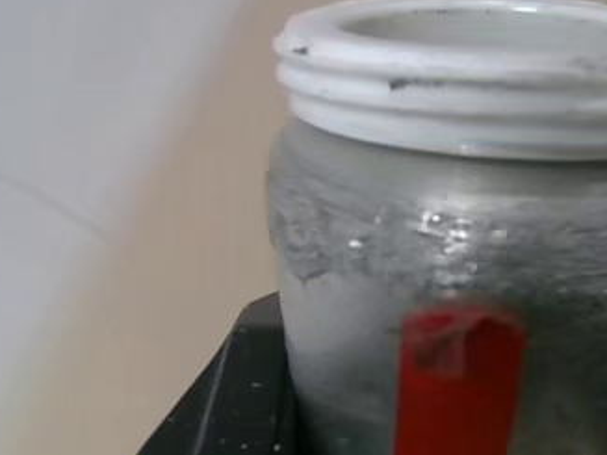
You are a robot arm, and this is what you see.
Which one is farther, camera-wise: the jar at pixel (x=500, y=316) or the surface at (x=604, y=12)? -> The surface at (x=604, y=12)
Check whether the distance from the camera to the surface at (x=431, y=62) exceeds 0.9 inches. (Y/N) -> Y
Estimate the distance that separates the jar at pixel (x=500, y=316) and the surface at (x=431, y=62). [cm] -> Roughly 2.0 centimeters
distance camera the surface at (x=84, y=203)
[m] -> Roughly 0.560 meters
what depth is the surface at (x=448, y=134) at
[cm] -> Roughly 5.4 centimeters
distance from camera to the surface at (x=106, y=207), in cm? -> Roughly 56.8 centimeters
